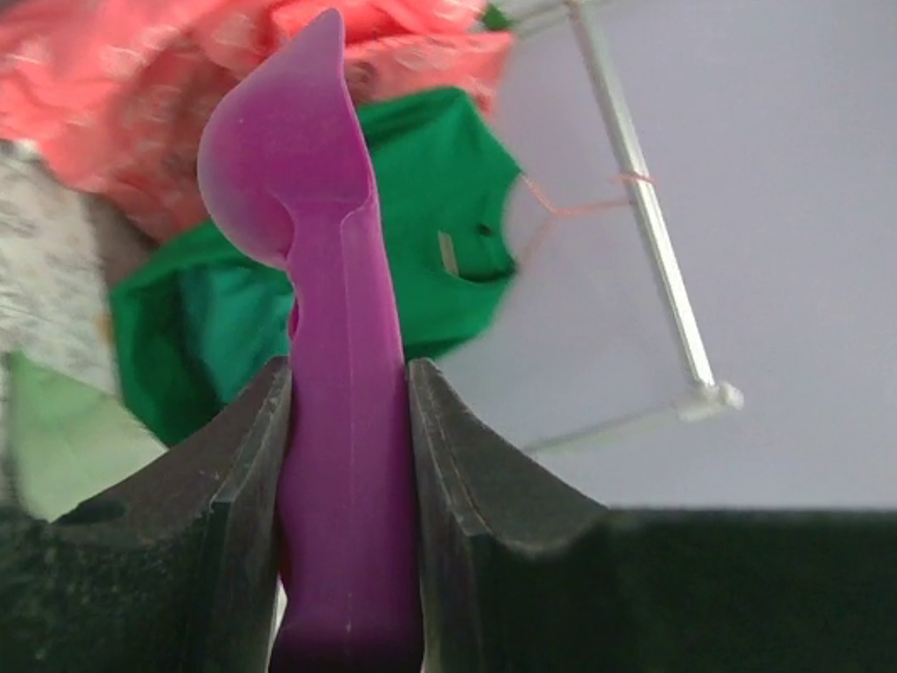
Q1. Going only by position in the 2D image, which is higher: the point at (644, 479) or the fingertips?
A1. In the 2D image, the fingertips appear higher than the point at (644, 479).

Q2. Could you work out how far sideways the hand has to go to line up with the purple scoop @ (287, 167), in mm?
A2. Looks like 17 millimetres to the left.

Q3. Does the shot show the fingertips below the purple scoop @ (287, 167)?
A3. Yes.

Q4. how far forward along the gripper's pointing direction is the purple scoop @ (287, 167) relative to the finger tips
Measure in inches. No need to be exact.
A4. 2 inches in the pointing direction.

